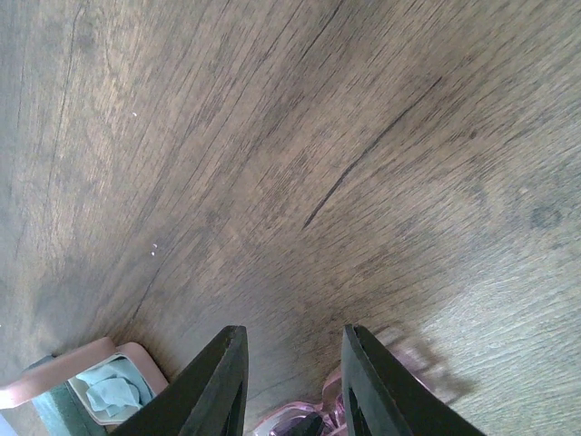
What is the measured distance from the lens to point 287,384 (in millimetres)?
213

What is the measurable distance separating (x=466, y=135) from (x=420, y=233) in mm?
40

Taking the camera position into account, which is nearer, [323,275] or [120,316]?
[323,275]

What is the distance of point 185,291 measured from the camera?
22.9 centimetres

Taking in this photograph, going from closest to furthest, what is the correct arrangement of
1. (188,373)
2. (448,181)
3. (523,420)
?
(188,373)
(448,181)
(523,420)

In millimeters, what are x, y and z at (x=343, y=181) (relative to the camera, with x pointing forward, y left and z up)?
(143, -22, 15)

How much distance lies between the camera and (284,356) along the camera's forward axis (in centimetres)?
20.4

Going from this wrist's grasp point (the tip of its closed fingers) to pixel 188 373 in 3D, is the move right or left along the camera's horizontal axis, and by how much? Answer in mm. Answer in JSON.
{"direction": "left", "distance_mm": 20}

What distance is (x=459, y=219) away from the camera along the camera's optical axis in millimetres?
126

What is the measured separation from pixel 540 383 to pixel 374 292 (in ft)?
0.230

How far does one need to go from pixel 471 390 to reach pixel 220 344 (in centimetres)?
12.7

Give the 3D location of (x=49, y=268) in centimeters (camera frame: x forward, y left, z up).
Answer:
(32.3, 22.1, -4.7)

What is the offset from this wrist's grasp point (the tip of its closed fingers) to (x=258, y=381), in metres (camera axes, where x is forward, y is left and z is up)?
(0.132, 0.021, -0.071)

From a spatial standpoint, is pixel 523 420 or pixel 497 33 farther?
pixel 523 420

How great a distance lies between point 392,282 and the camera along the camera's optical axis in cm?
15.0

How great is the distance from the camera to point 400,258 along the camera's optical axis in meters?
0.144

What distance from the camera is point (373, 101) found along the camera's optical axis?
125 mm

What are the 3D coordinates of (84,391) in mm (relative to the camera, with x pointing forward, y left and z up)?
(372, 217, -184)

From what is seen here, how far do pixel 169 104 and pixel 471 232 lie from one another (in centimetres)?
14.6

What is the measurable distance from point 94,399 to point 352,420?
1.235 ft

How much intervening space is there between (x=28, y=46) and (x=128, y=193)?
106 mm

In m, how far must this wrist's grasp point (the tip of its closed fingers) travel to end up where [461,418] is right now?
0.049

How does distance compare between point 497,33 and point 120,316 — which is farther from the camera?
point 120,316

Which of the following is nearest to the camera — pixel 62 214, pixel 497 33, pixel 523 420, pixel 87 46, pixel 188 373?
pixel 188 373

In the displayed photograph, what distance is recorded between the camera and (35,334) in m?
0.417

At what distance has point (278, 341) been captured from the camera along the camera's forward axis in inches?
7.95

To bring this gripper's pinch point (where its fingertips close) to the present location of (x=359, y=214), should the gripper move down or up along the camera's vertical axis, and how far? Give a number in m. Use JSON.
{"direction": "up", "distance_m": 0.036}
